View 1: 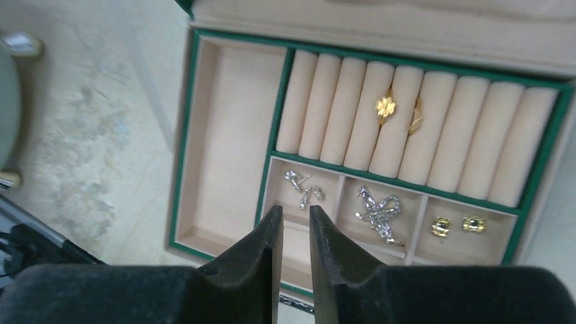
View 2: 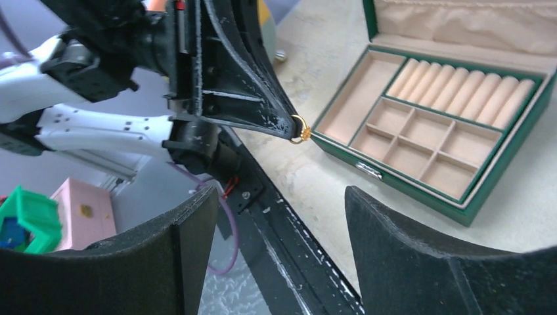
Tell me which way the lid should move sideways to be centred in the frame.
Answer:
Left
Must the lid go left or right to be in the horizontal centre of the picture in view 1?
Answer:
Left
